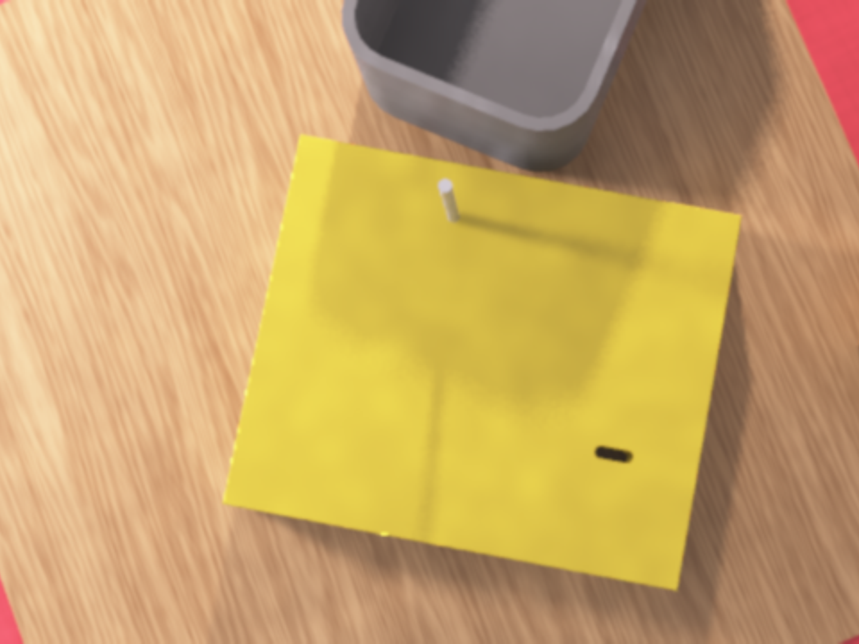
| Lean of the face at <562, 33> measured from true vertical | 90 deg |
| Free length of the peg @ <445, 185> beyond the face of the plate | 6.1 centimeters |
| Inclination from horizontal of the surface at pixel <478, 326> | 0 deg |
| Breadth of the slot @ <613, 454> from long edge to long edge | 0.5 centimeters |
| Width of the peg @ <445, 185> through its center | 0.5 centimeters |
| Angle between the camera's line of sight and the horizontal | 83 deg |
